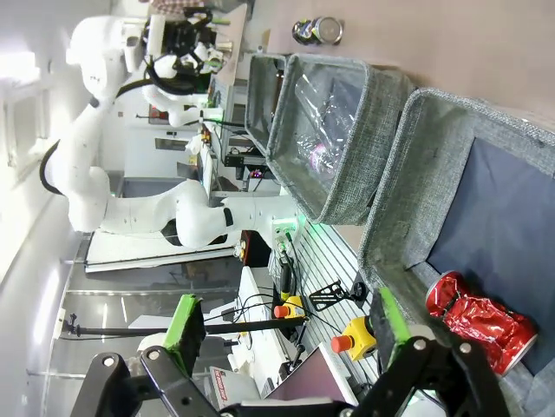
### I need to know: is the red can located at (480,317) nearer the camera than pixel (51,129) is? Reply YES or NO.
YES

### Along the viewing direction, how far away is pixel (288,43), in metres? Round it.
0.79 m

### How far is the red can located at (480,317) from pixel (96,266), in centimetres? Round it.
364 cm

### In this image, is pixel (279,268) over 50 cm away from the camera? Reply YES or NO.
YES

